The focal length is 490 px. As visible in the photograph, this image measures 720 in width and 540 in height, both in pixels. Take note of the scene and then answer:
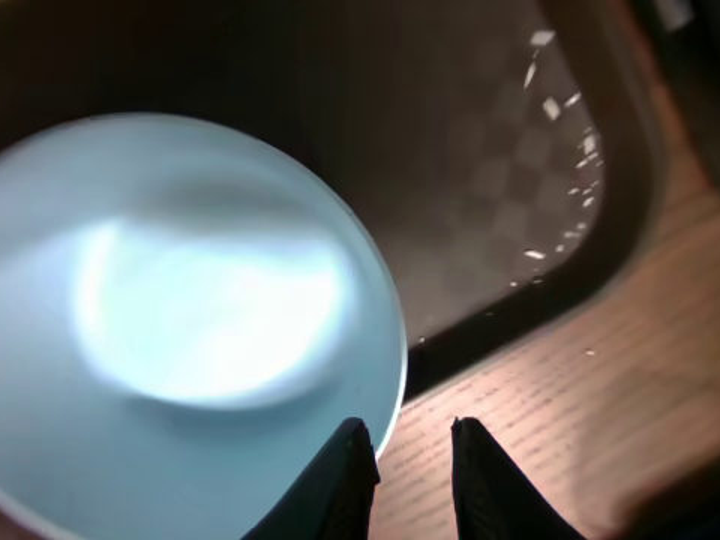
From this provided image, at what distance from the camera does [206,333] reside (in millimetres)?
170

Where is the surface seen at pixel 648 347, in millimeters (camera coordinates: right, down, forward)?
(109, 29, 175)

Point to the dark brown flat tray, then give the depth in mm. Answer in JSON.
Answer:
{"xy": [492, 180], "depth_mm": 162}

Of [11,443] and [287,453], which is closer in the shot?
[11,443]

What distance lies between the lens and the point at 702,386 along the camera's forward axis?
0.178 meters

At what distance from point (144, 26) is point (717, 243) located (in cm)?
20.7

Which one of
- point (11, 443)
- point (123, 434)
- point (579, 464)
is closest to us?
point (11, 443)

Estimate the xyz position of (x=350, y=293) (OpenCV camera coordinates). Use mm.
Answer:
(-3, 8, 164)

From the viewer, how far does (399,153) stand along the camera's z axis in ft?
0.529

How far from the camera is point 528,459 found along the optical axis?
0.607ft

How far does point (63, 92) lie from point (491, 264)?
14.8cm

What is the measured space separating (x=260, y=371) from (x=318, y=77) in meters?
0.100

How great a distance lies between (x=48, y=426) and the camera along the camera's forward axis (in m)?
0.148

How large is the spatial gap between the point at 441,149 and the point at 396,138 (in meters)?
0.015

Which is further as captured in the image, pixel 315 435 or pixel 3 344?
pixel 315 435

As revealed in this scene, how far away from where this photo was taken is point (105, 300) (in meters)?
0.164

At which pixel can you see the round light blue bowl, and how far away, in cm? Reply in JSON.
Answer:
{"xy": [147, 315], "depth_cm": 16.7}

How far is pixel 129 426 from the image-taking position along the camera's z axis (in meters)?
0.164

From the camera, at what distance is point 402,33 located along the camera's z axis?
15.3cm
